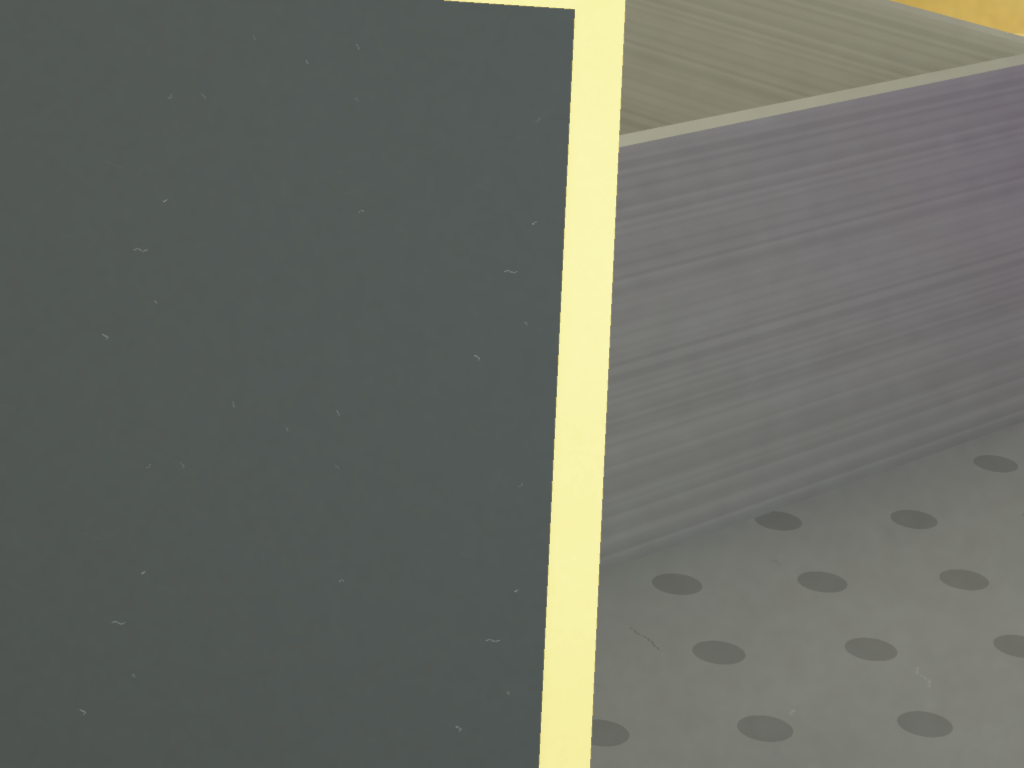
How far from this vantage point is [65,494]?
488 millimetres

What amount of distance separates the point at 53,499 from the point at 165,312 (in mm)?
38

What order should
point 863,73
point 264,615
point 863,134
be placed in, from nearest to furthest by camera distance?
point 264,615, point 863,134, point 863,73

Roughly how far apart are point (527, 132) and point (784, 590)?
0.28m

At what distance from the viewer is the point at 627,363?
0.73 metres

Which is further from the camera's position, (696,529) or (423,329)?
(696,529)

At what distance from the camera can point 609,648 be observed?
0.71m

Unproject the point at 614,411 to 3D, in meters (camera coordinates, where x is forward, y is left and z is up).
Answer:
(0.735, -0.027, -0.007)

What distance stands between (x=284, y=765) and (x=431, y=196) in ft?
0.34

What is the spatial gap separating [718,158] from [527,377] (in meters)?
0.25

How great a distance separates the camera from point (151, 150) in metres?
0.49

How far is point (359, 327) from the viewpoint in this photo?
494mm

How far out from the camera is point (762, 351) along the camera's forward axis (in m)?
0.77

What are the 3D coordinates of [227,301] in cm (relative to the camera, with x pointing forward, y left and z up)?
(49.3, 5.0, 1.4)

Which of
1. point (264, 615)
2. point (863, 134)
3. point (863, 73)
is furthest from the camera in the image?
point (863, 73)

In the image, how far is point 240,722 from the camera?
488 millimetres

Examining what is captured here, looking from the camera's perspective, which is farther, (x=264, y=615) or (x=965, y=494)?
(x=965, y=494)

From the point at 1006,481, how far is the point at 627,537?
143mm

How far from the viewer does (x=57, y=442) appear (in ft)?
1.60

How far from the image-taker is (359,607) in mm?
491

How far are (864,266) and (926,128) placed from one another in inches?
1.70

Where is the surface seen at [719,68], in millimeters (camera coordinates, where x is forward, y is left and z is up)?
(937, -69, 105)
